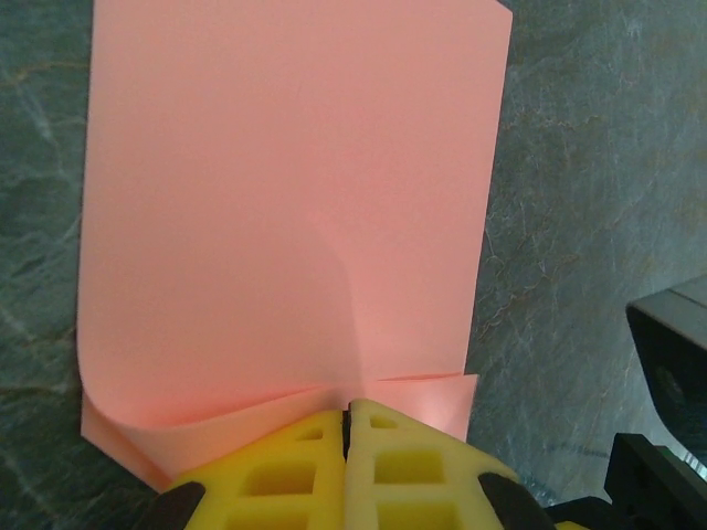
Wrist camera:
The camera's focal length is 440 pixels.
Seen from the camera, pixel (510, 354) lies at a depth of 6.0in.
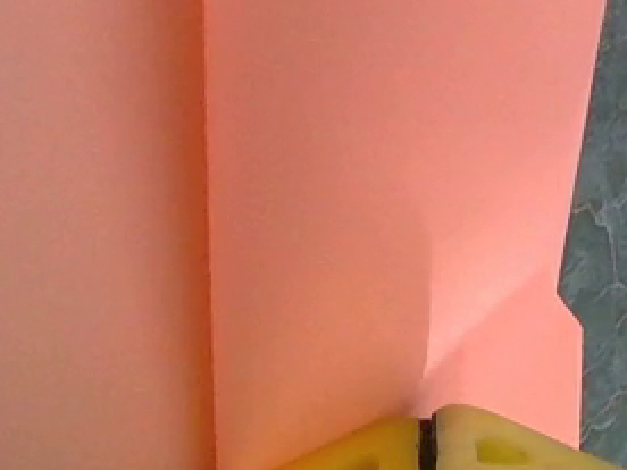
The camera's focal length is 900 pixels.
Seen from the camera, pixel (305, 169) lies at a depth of 3.1in.
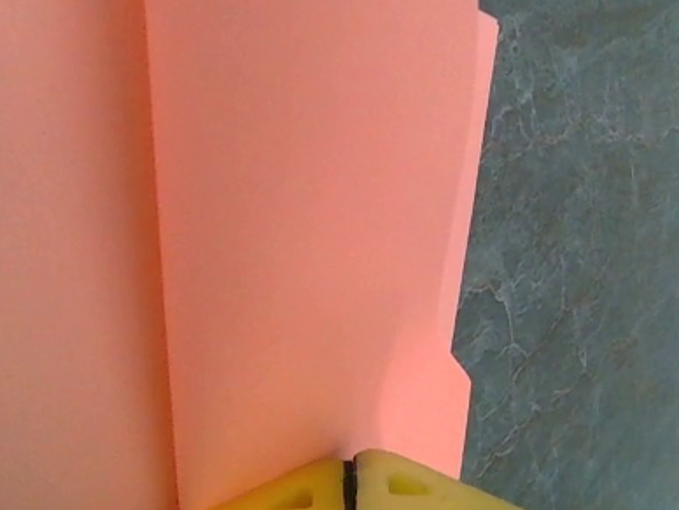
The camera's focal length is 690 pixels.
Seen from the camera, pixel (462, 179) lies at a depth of 4.5in.
